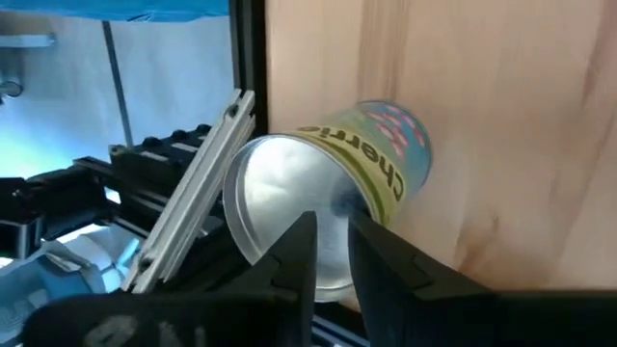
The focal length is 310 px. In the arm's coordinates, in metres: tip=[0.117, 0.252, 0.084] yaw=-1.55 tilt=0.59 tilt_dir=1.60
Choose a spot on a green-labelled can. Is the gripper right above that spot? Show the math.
Green-labelled can: pixel (371, 158)
Spot straight below the gripper: (340, 221)
Error right in the picture ≈ 0.005 m
Error up in the picture ≈ 0.022 m
Picture right, in the arm's axes = (cos(yaw), sin(yaw)) = (cos(-1.55), sin(-1.55)) = (0.021, -1.000)
Picture up, in the arm's axes = (-sin(yaw), cos(yaw)) = (1.000, 0.021)
Move = error right × picture right + error up × picture up = 0.005 × (0.021, -1.000) + 0.022 × (1.000, 0.021) = (0.022, -0.005) m
New position = tip + move = (0.117, 0.252) + (0.022, -0.005) = (0.139, 0.247) m
Length of the move = √(0.022² + (-0.005)²) = 0.023 m
Lined up (within 0.02 m)? 0.023 ≥ 0.02, so no
